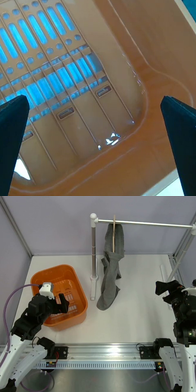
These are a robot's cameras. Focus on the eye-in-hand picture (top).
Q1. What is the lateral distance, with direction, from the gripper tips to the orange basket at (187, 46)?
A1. Approximately 0.09 metres to the right.

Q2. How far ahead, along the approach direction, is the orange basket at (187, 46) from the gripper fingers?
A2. About 0.09 metres, forward only.

